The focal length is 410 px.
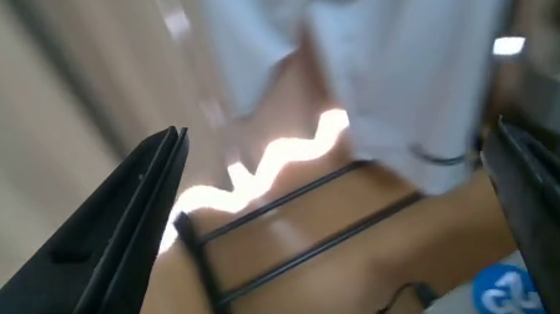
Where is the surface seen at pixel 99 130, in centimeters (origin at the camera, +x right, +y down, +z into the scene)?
(-31.5, -4.7, 72.5)

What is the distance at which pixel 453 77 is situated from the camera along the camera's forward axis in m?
0.467

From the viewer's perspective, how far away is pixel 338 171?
0.980 meters

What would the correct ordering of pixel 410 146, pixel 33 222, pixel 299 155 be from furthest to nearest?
pixel 299 155, pixel 33 222, pixel 410 146

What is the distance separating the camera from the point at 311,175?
3.232ft

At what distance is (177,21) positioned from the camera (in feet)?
2.026

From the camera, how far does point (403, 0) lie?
1.397ft

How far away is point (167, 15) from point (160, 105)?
0.178 metres

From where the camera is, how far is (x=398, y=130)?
24.13 inches

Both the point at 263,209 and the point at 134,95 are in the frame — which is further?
the point at 263,209

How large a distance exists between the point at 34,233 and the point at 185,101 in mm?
405

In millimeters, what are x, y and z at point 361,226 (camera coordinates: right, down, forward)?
(180, 153, 888)

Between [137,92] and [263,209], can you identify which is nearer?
[137,92]

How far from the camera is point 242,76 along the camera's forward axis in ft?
2.240

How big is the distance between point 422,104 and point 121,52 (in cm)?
45.9

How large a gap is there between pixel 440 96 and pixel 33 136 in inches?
25.05

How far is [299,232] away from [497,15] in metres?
0.618

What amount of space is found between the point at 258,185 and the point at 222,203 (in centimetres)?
9.5

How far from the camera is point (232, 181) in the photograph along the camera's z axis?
0.945 m

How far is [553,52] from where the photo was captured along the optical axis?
669 mm

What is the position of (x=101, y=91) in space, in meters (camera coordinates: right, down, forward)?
(-0.295, -0.109, 0.688)

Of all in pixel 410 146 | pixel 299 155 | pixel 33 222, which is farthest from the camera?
pixel 299 155
